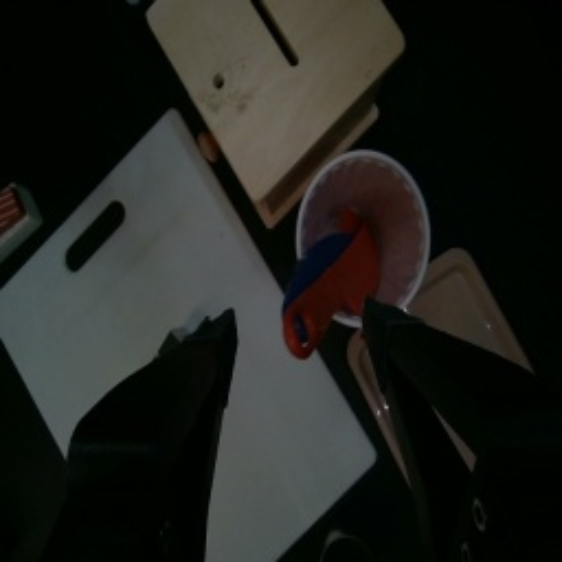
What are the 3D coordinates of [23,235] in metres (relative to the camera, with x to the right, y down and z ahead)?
(-0.276, -0.036, 0.360)

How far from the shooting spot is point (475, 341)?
0.337 m

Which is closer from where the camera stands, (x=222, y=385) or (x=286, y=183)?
(x=222, y=385)

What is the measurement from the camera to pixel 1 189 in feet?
1.198

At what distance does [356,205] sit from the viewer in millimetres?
321

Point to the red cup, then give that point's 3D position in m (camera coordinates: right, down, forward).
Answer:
(369, 227), at (0.084, -0.040, 0.333)

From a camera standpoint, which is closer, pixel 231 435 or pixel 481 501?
pixel 481 501

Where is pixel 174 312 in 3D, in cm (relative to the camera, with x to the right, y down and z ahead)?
(-11.2, 2.4, 35.4)

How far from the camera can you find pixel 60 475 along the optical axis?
35.9cm

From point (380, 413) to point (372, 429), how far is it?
0.58 inches

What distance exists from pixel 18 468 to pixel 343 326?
0.361m

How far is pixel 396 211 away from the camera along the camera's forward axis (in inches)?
11.28

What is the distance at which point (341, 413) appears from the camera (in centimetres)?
34.3

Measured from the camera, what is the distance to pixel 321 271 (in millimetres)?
249

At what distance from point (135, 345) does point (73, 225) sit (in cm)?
11.7

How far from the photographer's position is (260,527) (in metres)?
0.347

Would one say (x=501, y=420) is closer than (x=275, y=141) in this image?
Yes

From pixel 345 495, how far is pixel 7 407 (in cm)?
36.3
